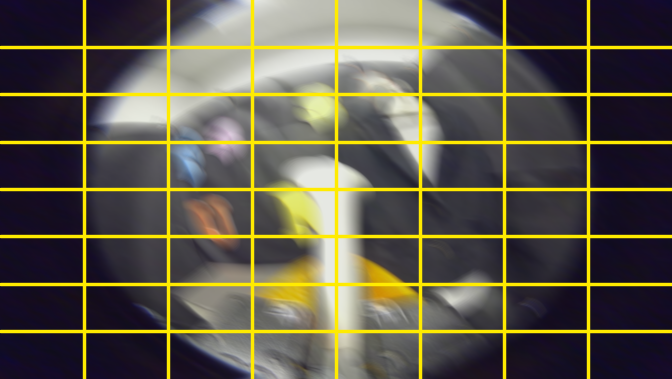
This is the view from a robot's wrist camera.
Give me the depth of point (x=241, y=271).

I'd say 46.0 centimetres.

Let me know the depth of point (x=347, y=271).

10.6 centimetres.

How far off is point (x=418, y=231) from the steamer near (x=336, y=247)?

About 29.5 centimetres apart.

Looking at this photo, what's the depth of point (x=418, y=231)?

Point (x=418, y=231) sits about 34.4 centimetres away.

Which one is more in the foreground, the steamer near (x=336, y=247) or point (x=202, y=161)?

The steamer near (x=336, y=247), it seems.

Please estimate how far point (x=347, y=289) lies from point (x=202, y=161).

Close to 101.9 centimetres.

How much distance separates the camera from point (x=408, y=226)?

It's 34.6 centimetres away.

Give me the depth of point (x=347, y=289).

Roughly 9.5 centimetres.

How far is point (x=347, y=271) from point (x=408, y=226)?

Estimated: 28.2 centimetres.

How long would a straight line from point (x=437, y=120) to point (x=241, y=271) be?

roughly 80.9 centimetres

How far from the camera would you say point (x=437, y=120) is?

That's 33.7 centimetres.

